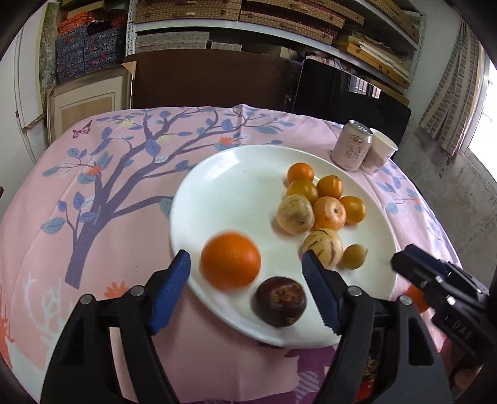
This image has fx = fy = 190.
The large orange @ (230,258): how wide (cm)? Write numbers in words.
Four centimetres
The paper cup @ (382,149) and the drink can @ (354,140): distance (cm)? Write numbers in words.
Seven centimetres
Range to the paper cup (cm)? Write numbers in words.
Twenty-nine centimetres
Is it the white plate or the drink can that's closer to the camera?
The white plate
